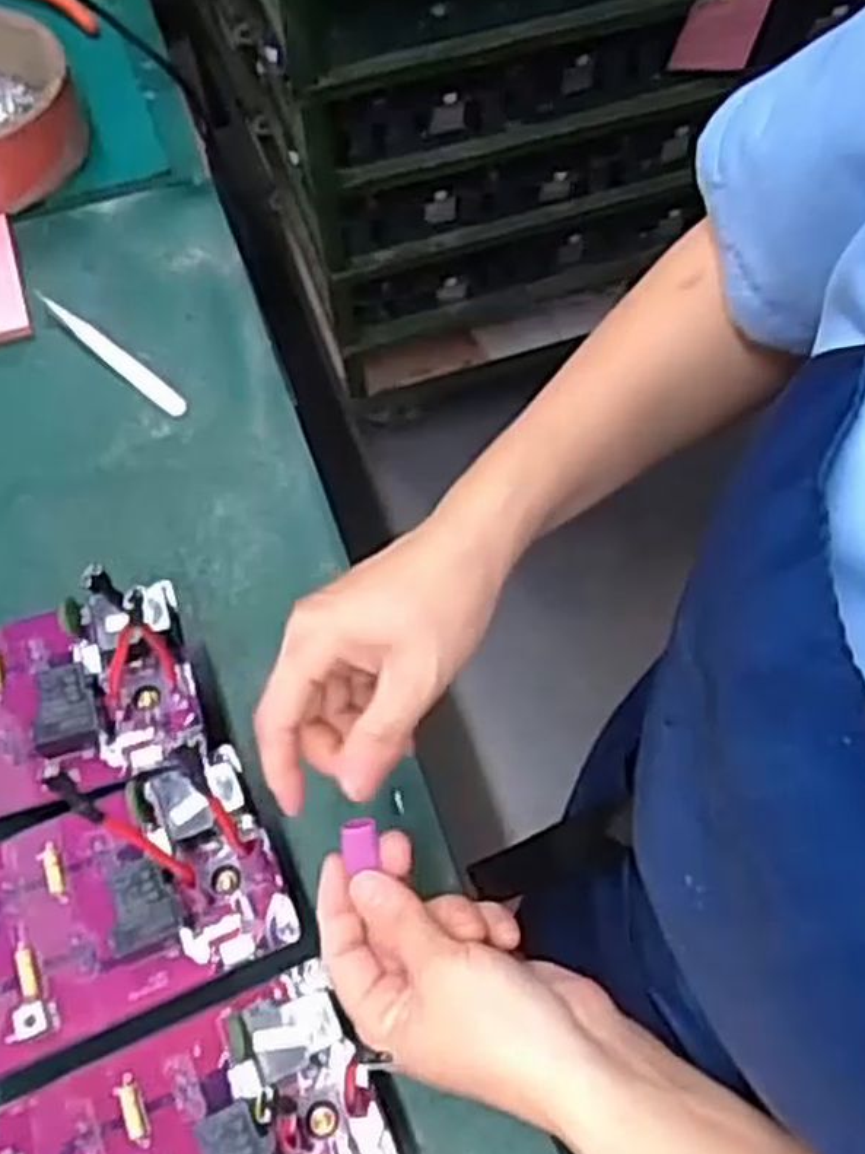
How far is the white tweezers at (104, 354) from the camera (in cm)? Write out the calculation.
Opposite edges: (36, 293), (187, 413)
True size across the line of sight ≈ 10.7 cm
Size in pixels = √((187 − 36)² + (413 − 293)²) = 193 px
Focal length ≈ 1070 px
Distance from the camera = focal length × true size / size in pixels = 1070 × 10.7 / 193 = 59.3 cm
